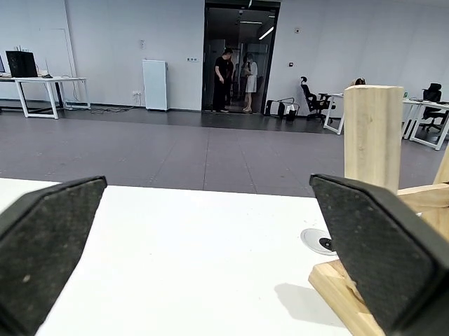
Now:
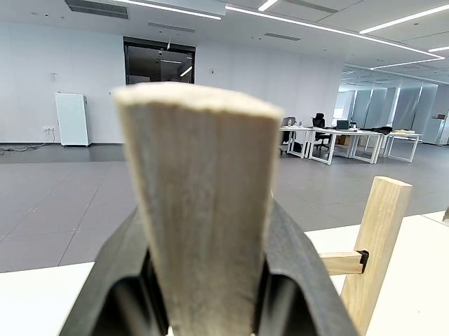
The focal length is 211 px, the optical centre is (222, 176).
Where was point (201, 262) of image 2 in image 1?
moved
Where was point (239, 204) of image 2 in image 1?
moved
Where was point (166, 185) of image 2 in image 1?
moved
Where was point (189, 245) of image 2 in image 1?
moved
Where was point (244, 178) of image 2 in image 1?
moved
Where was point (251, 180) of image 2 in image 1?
moved
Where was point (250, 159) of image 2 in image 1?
moved
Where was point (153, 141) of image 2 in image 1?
moved
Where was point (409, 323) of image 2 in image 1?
out of view
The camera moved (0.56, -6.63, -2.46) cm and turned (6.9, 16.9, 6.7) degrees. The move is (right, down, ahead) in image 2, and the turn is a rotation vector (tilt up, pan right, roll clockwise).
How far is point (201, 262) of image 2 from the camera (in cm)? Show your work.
Same point in image 1: it moved, so can't triangulate
Estimated depth ≈ 5.6 cm
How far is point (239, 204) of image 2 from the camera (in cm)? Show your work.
Same point in image 1: it moved, so can't triangulate
Estimated depth ≈ 4.9 cm
